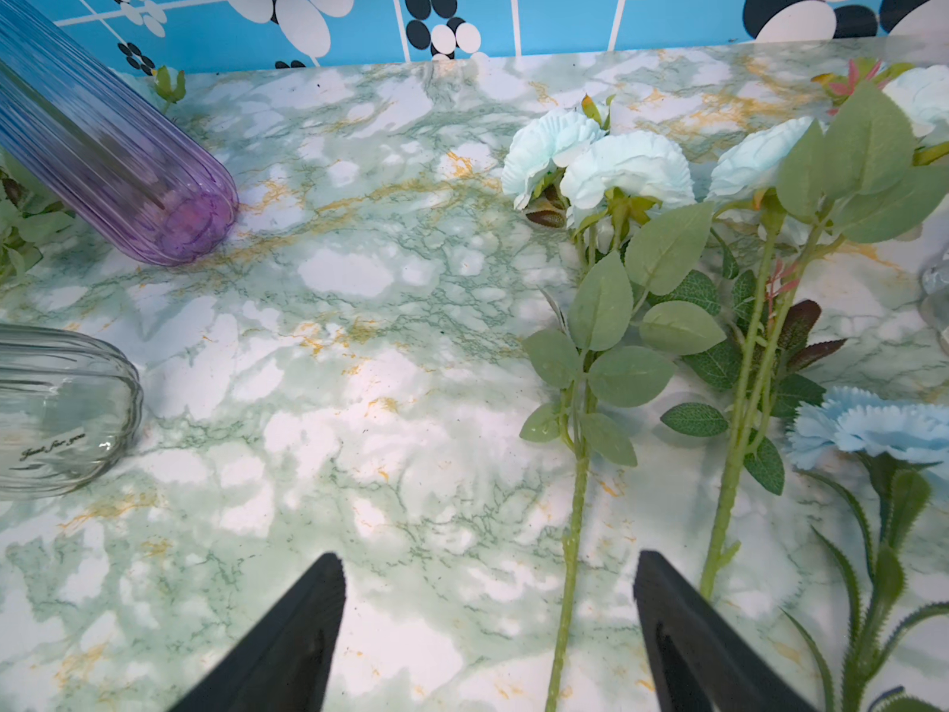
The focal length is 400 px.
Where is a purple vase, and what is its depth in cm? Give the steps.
Location: (59, 110)
Opposite edges: (19, 161), (101, 64)
Apparent size = √((101 - 19)² + (161 - 64)²) = 127 px
Real size ≈ 8.1 cm
Distance = focal length × real size / apparent size = 400 × 8.1 / 127 = 25.5 cm
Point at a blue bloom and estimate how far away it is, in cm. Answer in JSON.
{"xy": [921, 434], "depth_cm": 15.8}
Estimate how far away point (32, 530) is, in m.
0.270
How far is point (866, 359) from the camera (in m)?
0.224
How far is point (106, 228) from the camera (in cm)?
30.4
